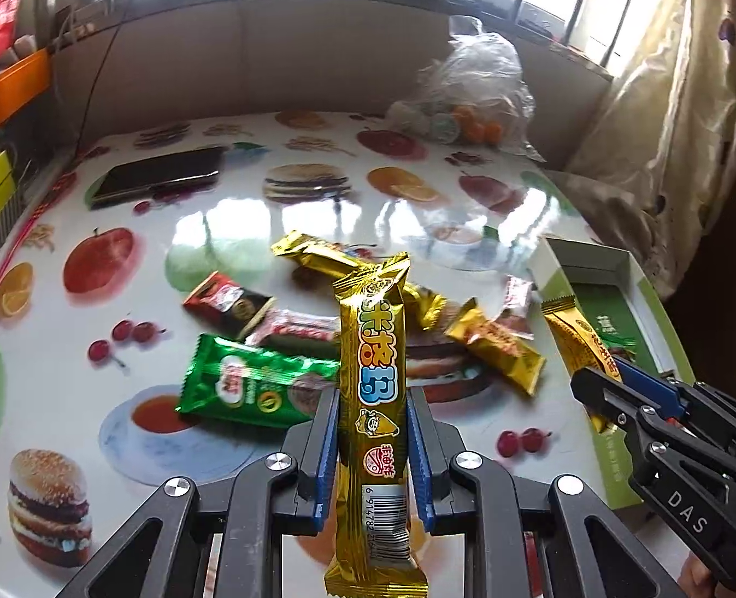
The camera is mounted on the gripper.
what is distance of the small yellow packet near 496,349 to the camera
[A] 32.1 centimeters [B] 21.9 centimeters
B
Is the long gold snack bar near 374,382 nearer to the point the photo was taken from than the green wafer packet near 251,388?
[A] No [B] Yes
B
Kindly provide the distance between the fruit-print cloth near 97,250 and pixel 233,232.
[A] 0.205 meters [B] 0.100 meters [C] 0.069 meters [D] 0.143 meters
D
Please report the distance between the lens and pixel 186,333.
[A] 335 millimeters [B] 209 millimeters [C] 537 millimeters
B
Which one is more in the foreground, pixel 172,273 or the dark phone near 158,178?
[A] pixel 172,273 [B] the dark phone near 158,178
A
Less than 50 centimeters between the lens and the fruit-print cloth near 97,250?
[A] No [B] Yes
B
